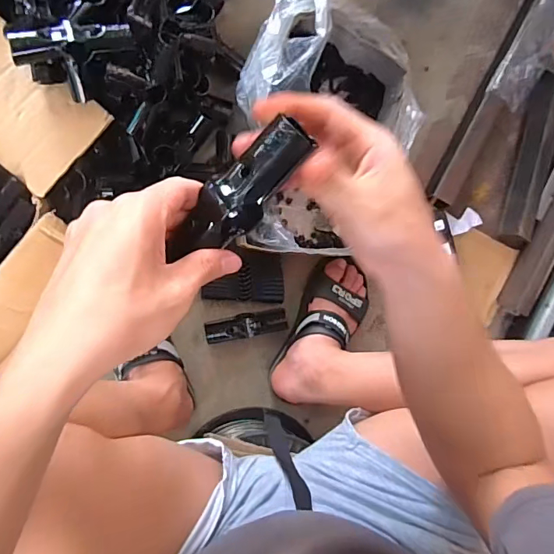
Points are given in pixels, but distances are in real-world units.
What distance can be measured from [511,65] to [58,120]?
69.2 cm

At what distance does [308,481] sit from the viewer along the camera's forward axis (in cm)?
52.0

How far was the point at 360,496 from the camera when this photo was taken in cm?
50.4

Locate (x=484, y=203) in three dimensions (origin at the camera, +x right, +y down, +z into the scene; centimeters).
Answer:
(36.1, -12.9, 81.8)

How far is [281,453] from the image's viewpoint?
0.54 metres

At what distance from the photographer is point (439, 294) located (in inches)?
12.59

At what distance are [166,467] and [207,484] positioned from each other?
0.08 metres

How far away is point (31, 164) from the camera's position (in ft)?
1.72

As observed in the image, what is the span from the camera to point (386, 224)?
287mm

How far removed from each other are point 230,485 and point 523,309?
1.940 ft

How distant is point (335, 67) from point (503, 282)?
1.557 feet

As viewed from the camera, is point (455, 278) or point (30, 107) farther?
point (30, 107)

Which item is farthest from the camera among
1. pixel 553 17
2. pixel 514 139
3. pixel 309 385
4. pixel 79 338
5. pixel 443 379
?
pixel 514 139

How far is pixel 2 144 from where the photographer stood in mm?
512

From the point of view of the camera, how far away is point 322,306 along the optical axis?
708mm

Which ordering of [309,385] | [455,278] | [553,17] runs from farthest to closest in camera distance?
[553,17]
[309,385]
[455,278]

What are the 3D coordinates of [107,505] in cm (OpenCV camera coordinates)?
(-14.1, 18.8, 36.1)

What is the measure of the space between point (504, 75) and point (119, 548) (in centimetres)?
83.1

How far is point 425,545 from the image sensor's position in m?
0.47

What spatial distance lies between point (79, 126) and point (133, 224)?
1.259 ft

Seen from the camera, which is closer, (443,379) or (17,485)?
(17,485)

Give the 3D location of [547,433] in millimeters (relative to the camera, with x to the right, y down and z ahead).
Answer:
(272, 159, 479)

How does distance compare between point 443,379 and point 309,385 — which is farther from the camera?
point 309,385
